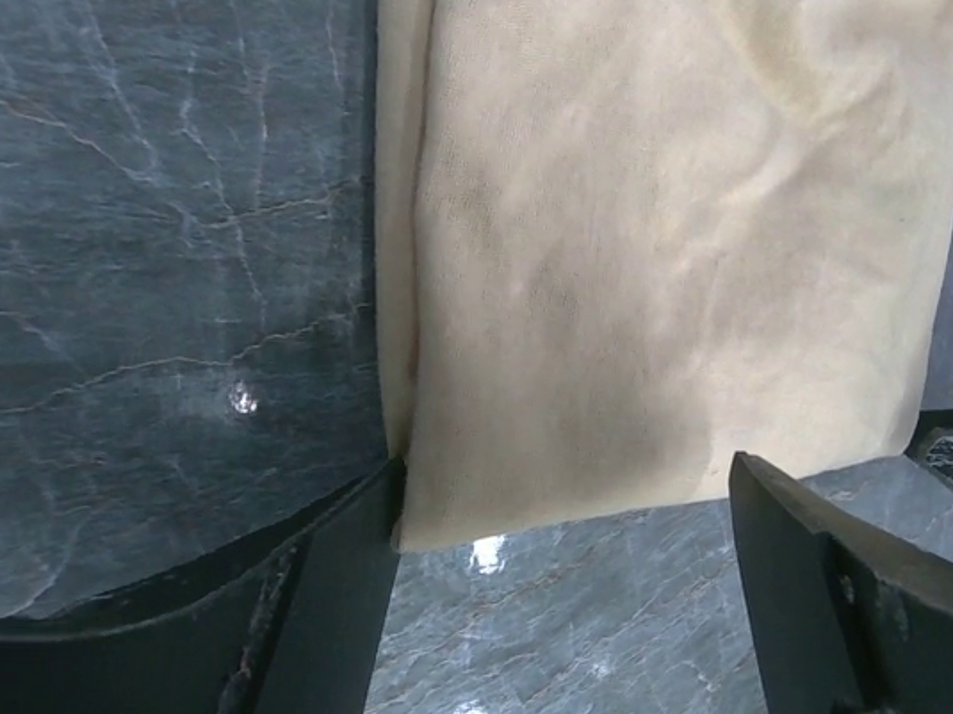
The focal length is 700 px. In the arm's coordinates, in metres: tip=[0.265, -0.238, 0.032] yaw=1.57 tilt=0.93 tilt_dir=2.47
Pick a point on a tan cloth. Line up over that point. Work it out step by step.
Tan cloth: at (665, 177)
Going straight down, the gripper lands at: (563, 476)
Gap right in the picture ≈ 0.034 m
Gap up in the picture ≈ 0.064 m
Picture right, in the arm's axes = (cos(yaw), sin(yaw)) = (cos(1.57), sin(1.57)) = (0.001, 1.000)
Picture up, in the arm's axes = (-sin(yaw), cos(yaw)) = (-1.000, 0.001)
Move = gap right · picture right + gap up · picture up = 0.034 · (0.001, 1.000) + 0.064 · (-1.000, 0.001) = (-0.064, 0.034) m
Target = tip + move = (0.265, -0.238) + (-0.064, 0.034) = (0.201, -0.204) m
Length of the move = √((-0.064)² + 0.034²) = 0.072 m
Lined up before moving (within 0.02 m)? 0.072 ≥ 0.02, so no
